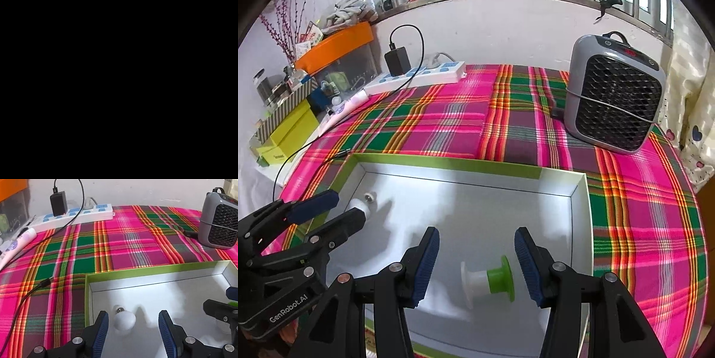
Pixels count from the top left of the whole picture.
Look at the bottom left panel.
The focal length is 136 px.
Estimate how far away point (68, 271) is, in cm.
20.7
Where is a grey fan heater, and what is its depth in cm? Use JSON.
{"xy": [220, 226], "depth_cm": 23.1}
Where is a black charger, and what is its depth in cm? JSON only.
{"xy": [76, 215], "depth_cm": 30.9}
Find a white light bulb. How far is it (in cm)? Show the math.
Position in the image: (124, 320)
Edge pixels: (117, 330), (128, 311)
Size in the image = √((128 - 117)² + (330 - 311)²) = 22 px
Real size ≈ 2.3 cm
Depth = focal length · real size / size in the image = 136 · 2.3 / 22 = 14.2 cm
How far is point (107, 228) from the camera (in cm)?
30.4
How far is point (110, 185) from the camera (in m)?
0.42
